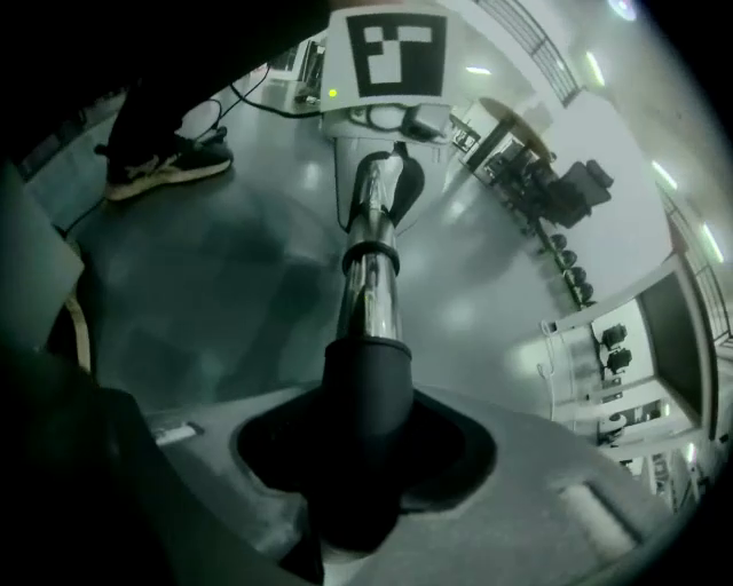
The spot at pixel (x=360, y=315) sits 102 mm from the camera.
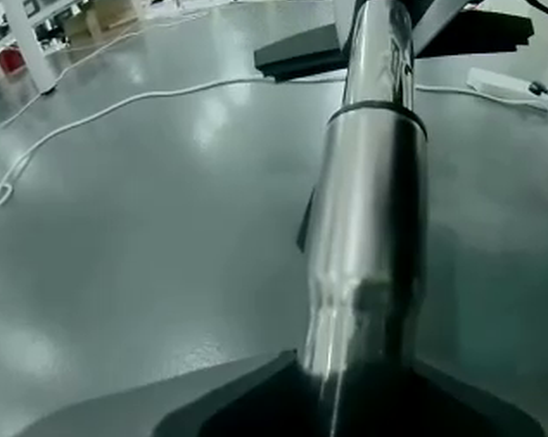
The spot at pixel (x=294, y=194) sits 331 mm from the camera.
